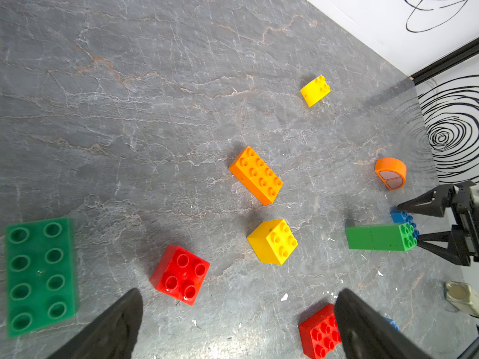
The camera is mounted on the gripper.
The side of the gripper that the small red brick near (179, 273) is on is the left.
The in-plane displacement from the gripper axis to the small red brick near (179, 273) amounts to 0.046 metres to the left and 0.038 metres down.
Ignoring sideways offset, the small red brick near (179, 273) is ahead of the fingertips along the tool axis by 0.044 metres.
